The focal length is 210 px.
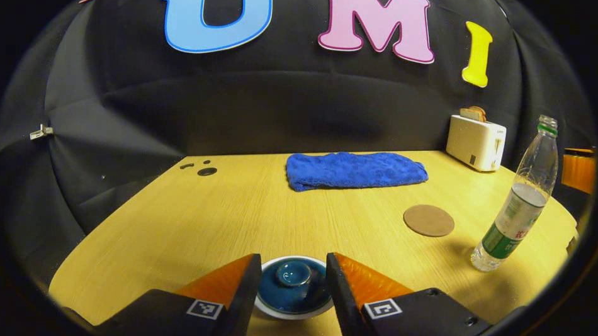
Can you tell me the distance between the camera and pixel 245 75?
0.451m

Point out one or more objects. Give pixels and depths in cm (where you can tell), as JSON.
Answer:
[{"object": "green label", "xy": [514, 211]}, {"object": "round brown coaster", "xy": [428, 219], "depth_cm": 28.6}, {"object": "pale wooden bench", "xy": [186, 217], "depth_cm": 31.1}, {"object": "rumpled blue towel", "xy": [355, 170], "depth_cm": 43.8}, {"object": "dark blue lidded teacup", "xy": [294, 286]}]

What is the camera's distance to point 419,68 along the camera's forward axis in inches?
17.69

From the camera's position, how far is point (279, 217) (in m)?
0.324

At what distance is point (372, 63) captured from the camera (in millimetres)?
446

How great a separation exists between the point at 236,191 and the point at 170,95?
1.218ft

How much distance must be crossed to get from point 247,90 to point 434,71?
0.568 meters

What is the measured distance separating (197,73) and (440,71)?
0.720 m

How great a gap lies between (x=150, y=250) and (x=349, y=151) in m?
0.568

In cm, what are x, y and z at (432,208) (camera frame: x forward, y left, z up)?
(31.5, -25.5, -8.8)

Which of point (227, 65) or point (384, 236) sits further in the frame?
point (227, 65)

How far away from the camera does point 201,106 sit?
484mm

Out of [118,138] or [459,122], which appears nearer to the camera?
[118,138]

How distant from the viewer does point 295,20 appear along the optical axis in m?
0.376

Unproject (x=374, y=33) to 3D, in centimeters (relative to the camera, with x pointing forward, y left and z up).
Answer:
(39.0, -20.4, 39.9)

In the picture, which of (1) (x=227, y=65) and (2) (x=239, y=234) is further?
(1) (x=227, y=65)

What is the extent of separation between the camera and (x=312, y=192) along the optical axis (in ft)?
1.318

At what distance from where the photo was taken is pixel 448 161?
0.541 m
